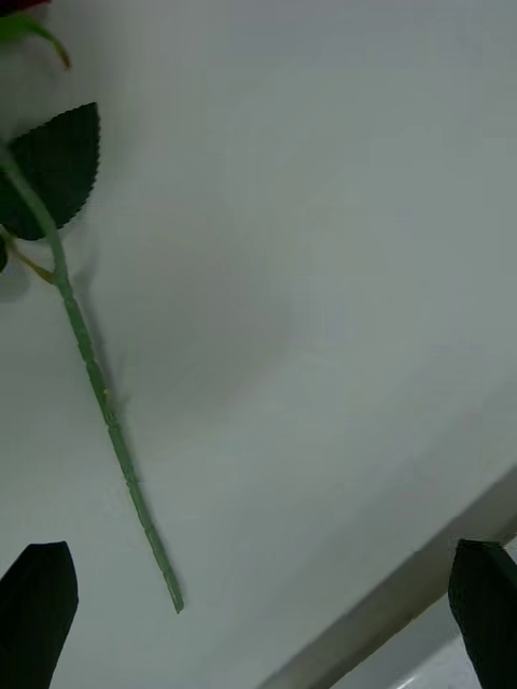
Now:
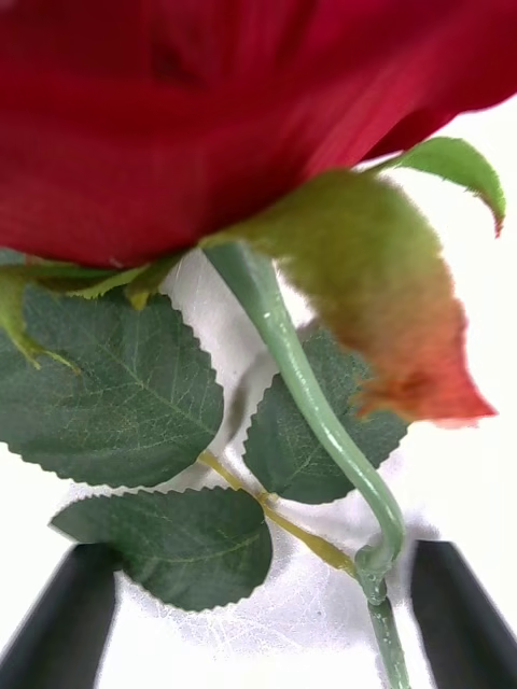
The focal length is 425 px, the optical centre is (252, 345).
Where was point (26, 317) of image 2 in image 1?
out of view
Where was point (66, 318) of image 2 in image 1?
out of view
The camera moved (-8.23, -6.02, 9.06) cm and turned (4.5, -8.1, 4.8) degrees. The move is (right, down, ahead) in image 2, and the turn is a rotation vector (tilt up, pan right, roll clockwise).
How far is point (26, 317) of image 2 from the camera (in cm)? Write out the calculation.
Match in image 1: out of view, so can't triangulate
Depth ≈ 8.8 cm
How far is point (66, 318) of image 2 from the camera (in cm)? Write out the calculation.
Match in image 1: out of view, so can't triangulate
Depth ≈ 8.9 cm
